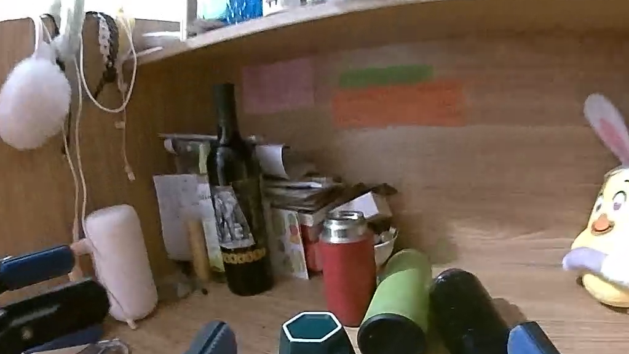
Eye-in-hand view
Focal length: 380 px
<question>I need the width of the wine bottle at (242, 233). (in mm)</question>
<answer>67</answer>
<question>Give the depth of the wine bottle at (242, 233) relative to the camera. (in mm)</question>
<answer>492</answer>
